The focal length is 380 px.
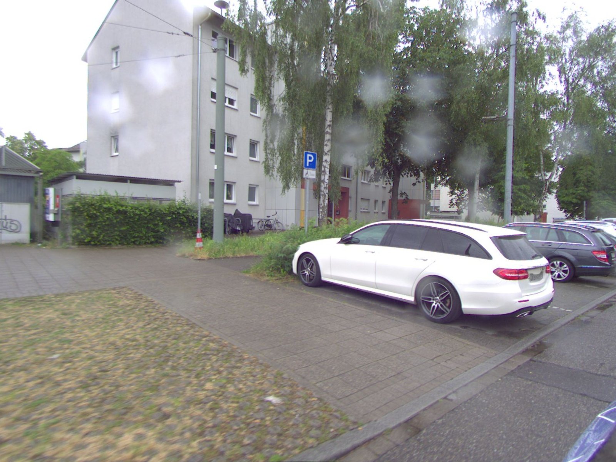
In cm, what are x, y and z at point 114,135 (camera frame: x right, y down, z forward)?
(-1223, -577, 2387)

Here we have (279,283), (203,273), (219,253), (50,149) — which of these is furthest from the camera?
(50,149)

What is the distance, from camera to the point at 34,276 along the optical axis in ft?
24.5

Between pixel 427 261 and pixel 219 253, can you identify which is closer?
pixel 427 261

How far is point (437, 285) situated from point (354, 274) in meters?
1.50

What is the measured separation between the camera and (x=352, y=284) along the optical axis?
278 inches

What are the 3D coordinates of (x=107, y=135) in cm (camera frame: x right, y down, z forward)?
(-1267, -584, 2397)

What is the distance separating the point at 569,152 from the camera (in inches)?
1290

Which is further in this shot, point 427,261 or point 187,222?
point 187,222

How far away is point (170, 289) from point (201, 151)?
14.5 meters

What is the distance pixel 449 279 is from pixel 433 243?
2.10 feet

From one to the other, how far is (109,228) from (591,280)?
1427cm

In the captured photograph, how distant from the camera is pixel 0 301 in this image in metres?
5.65

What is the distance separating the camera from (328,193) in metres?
14.7

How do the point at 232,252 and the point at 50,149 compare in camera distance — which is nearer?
the point at 232,252

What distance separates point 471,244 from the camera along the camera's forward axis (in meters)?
5.60

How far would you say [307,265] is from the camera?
7.99 m

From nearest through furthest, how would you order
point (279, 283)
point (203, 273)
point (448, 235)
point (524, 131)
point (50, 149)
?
point (448, 235) → point (279, 283) → point (203, 273) → point (524, 131) → point (50, 149)

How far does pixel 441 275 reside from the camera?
18.8 feet

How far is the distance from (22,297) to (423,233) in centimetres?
635

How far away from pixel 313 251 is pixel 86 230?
8486 mm

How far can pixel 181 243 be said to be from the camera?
1213 centimetres

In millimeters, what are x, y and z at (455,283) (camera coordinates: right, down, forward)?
(2116, 734, 5538)
